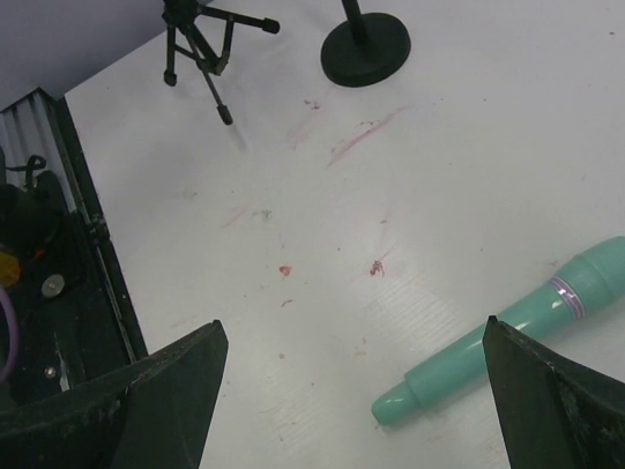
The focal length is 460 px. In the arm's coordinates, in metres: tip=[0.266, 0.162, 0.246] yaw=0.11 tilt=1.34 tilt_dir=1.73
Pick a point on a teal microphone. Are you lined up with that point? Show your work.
Teal microphone: at (607, 270)
Going straight down, the gripper lands at: (430, 428)
Gap right in the image ≈ 0.141 m
Gap up in the image ≈ 0.098 m
Image right, in the arm's axes = (cos(yaw), sin(yaw)) = (cos(0.11), sin(0.11)) = (0.994, 0.110)
Image up, in the arm's axes = (-sin(yaw), cos(yaw)) = (-0.110, 0.994)
Move = gap right * image right + gap up * image up = 0.141 * (0.994, 0.110) + 0.098 * (-0.110, 0.994) = (0.129, 0.113) m
Goal = tip + move = (0.266, 0.162) + (0.129, 0.113) = (0.395, 0.275) m
Distance to move = sqrt(0.129^2 + 0.113^2) = 0.171 m
Lined up (within 0.02 m)? 0.171 >= 0.02, so no
